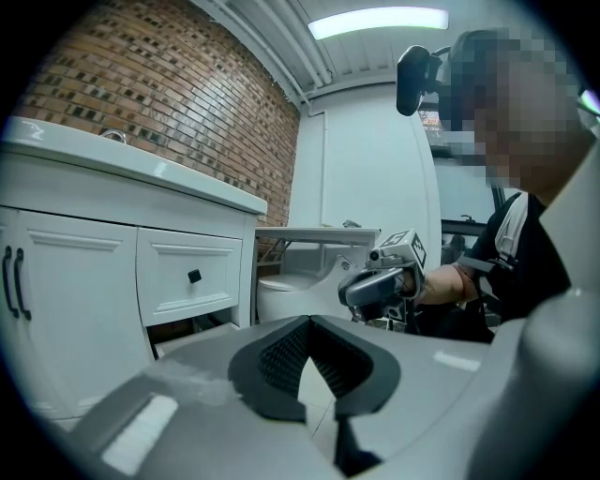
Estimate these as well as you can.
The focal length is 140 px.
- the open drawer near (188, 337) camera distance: 302 millimeters
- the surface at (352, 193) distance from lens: 1147 millimeters
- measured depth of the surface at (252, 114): 950 millimeters
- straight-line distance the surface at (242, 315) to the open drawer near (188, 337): 188 millimeters
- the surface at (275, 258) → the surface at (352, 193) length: 857 millimeters
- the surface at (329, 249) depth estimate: 1134 millimeters
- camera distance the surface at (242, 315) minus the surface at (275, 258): -717 millimeters
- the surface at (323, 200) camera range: 1265 millimeters
